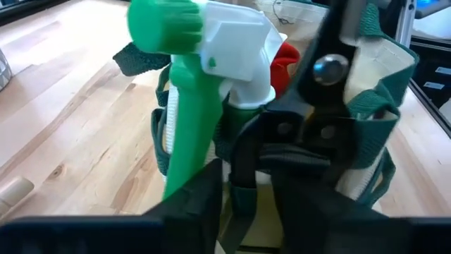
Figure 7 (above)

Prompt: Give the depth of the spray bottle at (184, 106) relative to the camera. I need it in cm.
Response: 8.0 cm

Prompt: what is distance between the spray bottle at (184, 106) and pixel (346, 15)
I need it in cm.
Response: 5.9 cm

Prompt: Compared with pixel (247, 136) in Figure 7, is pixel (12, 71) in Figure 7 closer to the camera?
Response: no

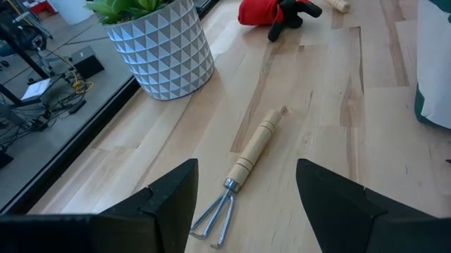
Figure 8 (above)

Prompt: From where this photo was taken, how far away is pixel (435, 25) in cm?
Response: 16.8 cm

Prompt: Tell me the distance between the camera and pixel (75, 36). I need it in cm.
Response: 448.4 cm

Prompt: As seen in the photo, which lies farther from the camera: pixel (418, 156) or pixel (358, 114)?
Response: pixel (358, 114)

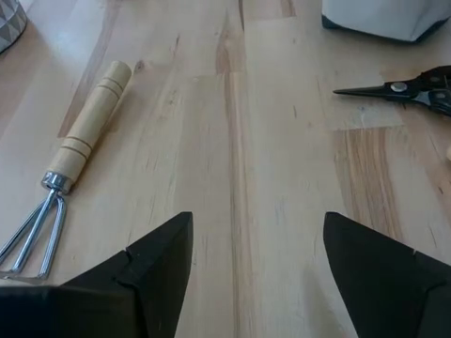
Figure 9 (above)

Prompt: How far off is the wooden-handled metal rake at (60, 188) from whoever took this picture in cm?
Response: 17.3 cm

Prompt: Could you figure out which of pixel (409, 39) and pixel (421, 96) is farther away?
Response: pixel (409, 39)

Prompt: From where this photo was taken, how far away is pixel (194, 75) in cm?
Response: 22.5 cm

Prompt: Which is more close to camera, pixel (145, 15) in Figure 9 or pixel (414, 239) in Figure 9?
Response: pixel (414, 239) in Figure 9

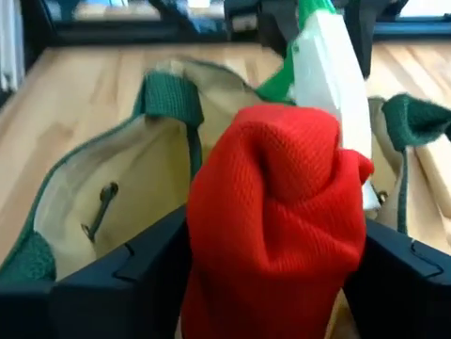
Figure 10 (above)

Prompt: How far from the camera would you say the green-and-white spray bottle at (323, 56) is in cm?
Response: 9.9 cm

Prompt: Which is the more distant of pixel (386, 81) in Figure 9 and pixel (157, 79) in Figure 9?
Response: pixel (157, 79) in Figure 9

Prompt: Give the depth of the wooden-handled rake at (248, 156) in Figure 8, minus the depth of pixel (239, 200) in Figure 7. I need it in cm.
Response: 13.0 cm

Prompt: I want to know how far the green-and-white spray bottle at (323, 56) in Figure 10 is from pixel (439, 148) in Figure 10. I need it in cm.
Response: 29.8 cm

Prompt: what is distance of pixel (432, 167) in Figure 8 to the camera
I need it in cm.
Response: 18.0 cm

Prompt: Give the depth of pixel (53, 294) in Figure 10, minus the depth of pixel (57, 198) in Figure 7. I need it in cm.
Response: -15.1 cm

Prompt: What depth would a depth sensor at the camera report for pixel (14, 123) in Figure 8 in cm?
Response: 240.4 cm

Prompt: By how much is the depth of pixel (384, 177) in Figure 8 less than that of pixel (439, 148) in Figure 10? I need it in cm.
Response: 13.5 cm

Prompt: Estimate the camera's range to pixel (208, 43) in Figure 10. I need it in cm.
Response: 48.1 cm

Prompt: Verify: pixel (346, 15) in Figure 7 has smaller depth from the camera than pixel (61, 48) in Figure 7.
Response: yes

